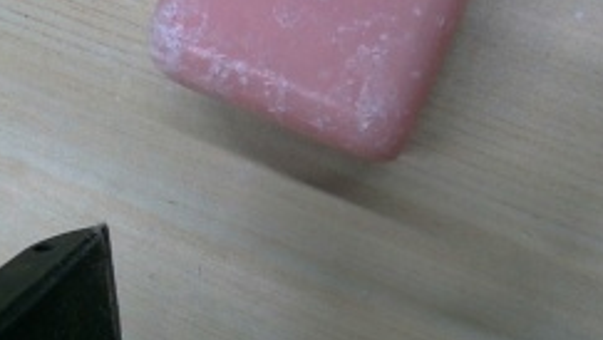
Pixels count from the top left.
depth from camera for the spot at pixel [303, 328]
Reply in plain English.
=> About 0.129 m from the camera.
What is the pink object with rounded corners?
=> Possibly a bar of soap
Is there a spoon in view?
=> No, there isn't.
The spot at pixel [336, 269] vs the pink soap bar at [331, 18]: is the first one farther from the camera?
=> yes
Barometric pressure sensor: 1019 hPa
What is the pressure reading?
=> 1019 hPa
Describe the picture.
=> A pink block with rounded corners and whitish marks lies on a light wooden surface, with a dark gripper part at the lower left.
